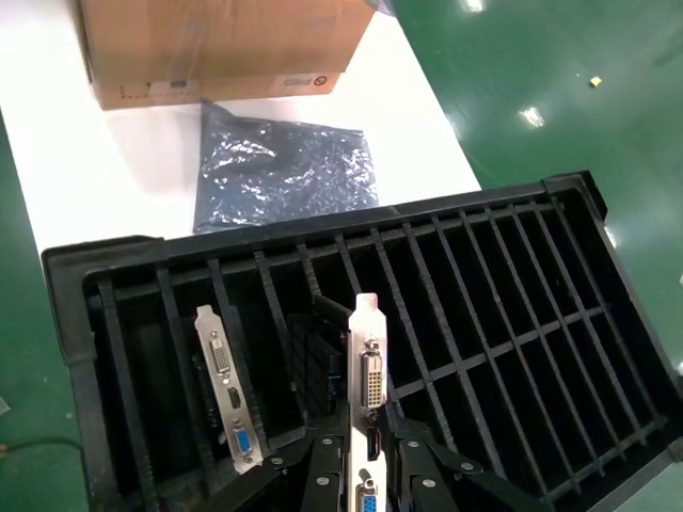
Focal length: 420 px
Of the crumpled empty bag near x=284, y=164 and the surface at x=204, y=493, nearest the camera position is the surface at x=204, y=493.
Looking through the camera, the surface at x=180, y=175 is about 19 inches away.
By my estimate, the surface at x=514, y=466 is 16 inches from the camera.
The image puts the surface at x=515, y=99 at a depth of 77 inches.
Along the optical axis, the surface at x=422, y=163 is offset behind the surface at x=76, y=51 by 6 inches.
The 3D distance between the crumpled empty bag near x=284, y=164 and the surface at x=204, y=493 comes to 15 inches.
